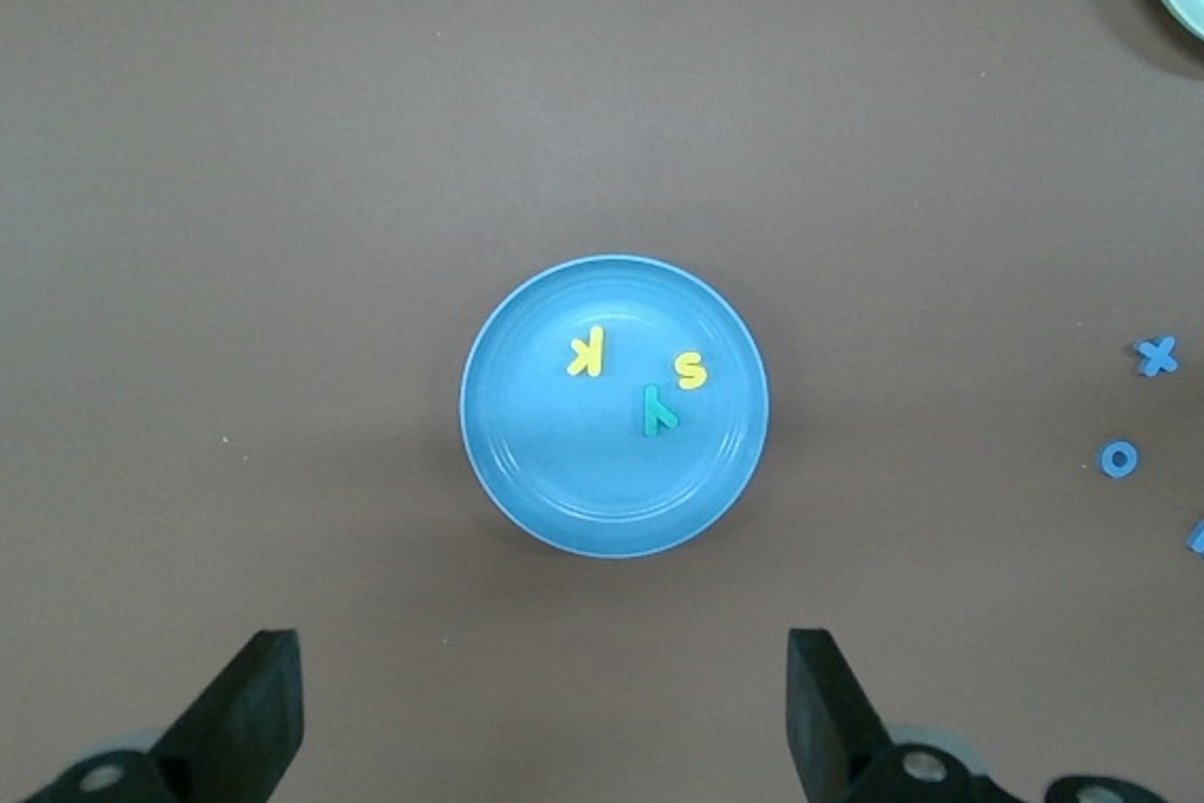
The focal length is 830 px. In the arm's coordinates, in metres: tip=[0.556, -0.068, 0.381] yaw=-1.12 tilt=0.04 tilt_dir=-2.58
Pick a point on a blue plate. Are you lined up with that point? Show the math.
Blue plate: pixel (614, 389)
Going straight down, the gripper lands at: (581, 359)
Error right in the image ≈ 0.021 m
Error up in the image ≈ -0.020 m
Image right, in the arm's axes = (cos(yaw), sin(yaw)) = (cos(-1.12), sin(-1.12)) = (0.436, -0.900)
Image up, in the arm's axes = (-sin(yaw), cos(yaw)) = (0.900, 0.436)
Move = error right * image right + error up * image up = 0.021 * (0.436, -0.900) + (-0.020) * (0.900, 0.436) = (-0.009, -0.028) m
Goal = tip + move = (0.556, -0.068) + (-0.009, -0.028) = (0.547, -0.096) m
Distance to move = sqrt((-0.009)^2 + (-0.028)^2) = 0.029 m
Lined up (within 0.02 m)? 0.029 >= 0.02, so no
